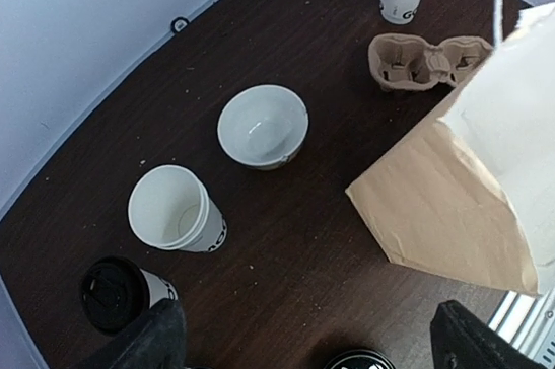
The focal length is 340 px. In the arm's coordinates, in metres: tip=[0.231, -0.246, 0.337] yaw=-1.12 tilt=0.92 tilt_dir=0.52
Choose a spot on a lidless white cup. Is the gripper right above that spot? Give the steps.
Lidless white cup: pixel (172, 214)
Going straight down, the gripper lands at: (331, 315)
Gap right in the image ~ -0.189 m
Gap up in the image ~ 0.110 m
Image right, in the arm's axes = (cos(yaw), sin(yaw)) = (cos(-1.12), sin(-1.12)) = (0.436, -0.900)
Image up, in the arm's axes = (-sin(yaw), cos(yaw)) = (0.900, 0.436)
Move = gap right * image right + gap up * image up = -0.189 * (0.436, -0.900) + 0.110 * (0.900, 0.436) = (0.017, 0.218) m
New position = tip + move = (0.231, -0.246) + (0.017, 0.218) = (0.248, -0.028) m
Length of the move = sqrt(0.017**2 + 0.218**2) = 0.219 m
Lined up (within 0.02 m)? 0.219 >= 0.02, so no
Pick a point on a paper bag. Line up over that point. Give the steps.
Paper bag: pixel (489, 197)
Going straight down, the gripper lands at: (331, 315)
Gap right in the image ~ 0.087 m
Gap up in the image ~ 0.054 m
Image right, in the arm's axes = (cos(yaw), sin(yaw)) = (cos(-1.12), sin(-1.12)) = (0.436, -0.900)
Image up, in the arm's axes = (-sin(yaw), cos(yaw)) = (0.900, 0.436)
Move = gap right * image right + gap up * image up = 0.087 * (0.436, -0.900) + 0.054 * (0.900, 0.436) = (0.087, -0.055) m
New position = tip + move = (0.231, -0.246) + (0.087, -0.055) = (0.318, -0.301) m
Length of the move = sqrt(0.087**2 + (-0.055)**2) = 0.103 m
Lined up before moving (within 0.02 m)? 0.103 >= 0.02, so no
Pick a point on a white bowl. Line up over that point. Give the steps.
White bowl: pixel (263, 121)
Going straight down, the gripper lands at: (331, 315)
Gap right in the image ~ -0.092 m
Gap up in the image ~ 0.258 m
Image right, in the arm's axes = (cos(yaw), sin(yaw)) = (cos(-1.12), sin(-1.12)) = (0.436, -0.900)
Image up, in the arm's axes = (-sin(yaw), cos(yaw)) = (0.900, 0.436)
Move = gap right * image right + gap up * image up = -0.092 * (0.436, -0.900) + 0.258 * (0.900, 0.436) = (0.192, 0.195) m
New position = tip + move = (0.231, -0.246) + (0.192, 0.195) = (0.423, -0.051) m
Length of the move = sqrt(0.192**2 + 0.195**2) = 0.274 m
Lined up before moving (within 0.02 m)? 0.274 >= 0.02, so no
